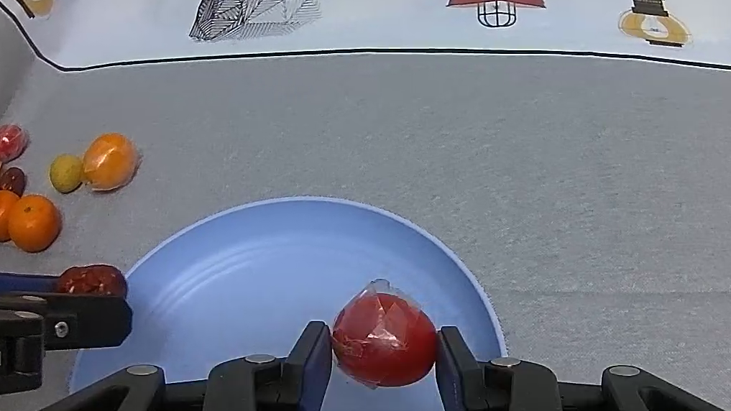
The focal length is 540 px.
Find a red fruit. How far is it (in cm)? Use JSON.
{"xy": [382, 338], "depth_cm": 13.7}
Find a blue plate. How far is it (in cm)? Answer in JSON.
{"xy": [238, 282], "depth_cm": 27.5}
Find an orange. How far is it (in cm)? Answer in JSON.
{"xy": [35, 220], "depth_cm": 29.7}
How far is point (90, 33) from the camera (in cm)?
47.6
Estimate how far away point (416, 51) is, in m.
0.406
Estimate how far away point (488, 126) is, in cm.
34.2
